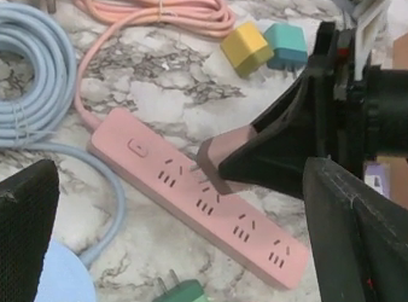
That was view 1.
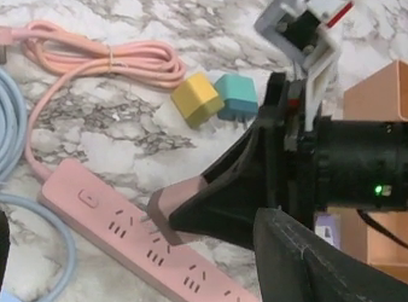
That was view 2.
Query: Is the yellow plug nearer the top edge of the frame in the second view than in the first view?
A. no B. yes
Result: A. no
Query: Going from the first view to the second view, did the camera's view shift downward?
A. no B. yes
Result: A. no
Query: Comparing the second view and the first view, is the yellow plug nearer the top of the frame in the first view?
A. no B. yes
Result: B. yes
